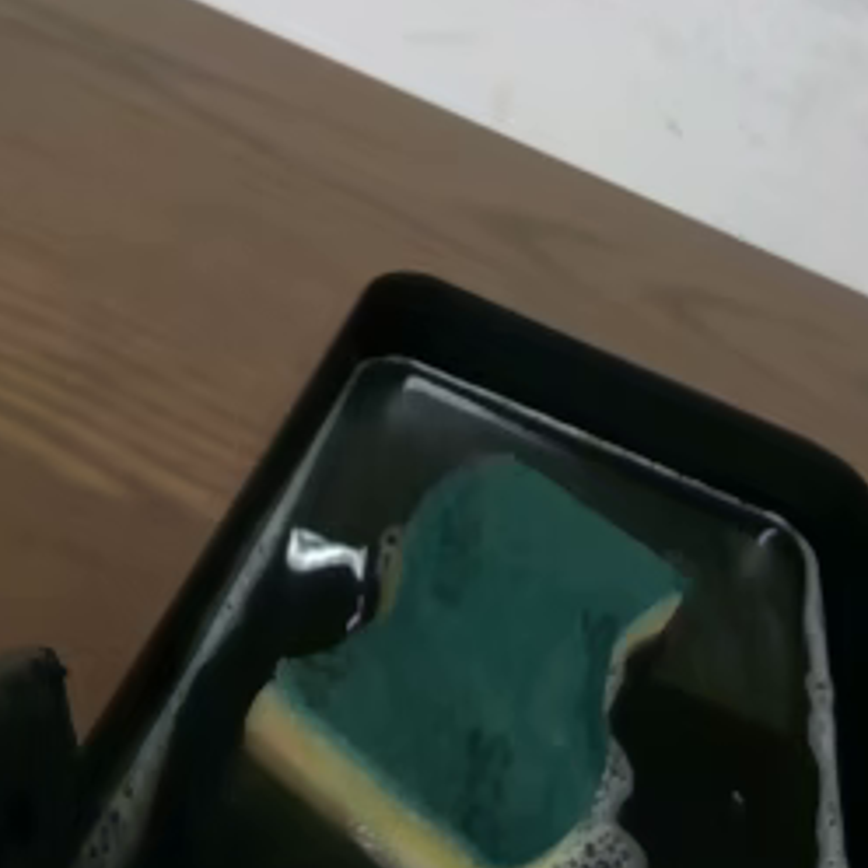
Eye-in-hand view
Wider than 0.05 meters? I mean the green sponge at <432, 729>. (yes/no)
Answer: yes
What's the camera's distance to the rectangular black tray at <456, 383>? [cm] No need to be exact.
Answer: about 39 centimeters
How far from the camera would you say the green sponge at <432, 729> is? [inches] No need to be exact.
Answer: about 10 inches
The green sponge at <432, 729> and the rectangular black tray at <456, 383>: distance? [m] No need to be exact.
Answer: about 0.15 meters
